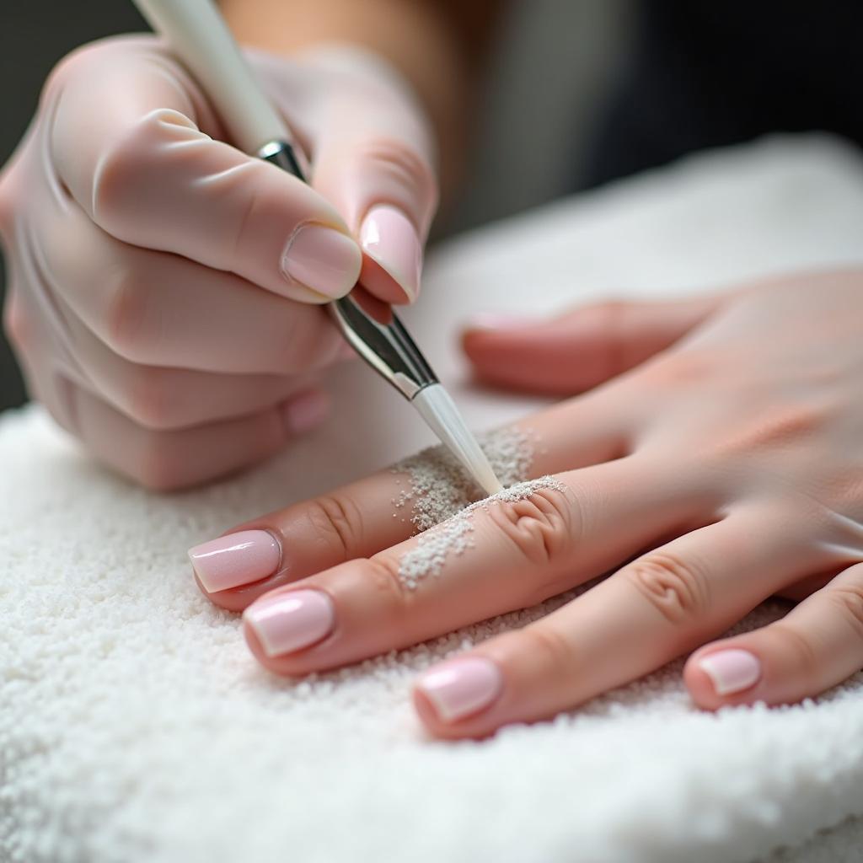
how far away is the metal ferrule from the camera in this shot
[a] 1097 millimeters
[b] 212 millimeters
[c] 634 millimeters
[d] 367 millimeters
b
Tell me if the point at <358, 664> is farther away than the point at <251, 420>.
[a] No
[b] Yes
a
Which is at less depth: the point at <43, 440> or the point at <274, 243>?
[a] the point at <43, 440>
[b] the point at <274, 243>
b
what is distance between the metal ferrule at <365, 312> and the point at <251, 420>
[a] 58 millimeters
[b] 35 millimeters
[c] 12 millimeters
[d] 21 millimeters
b
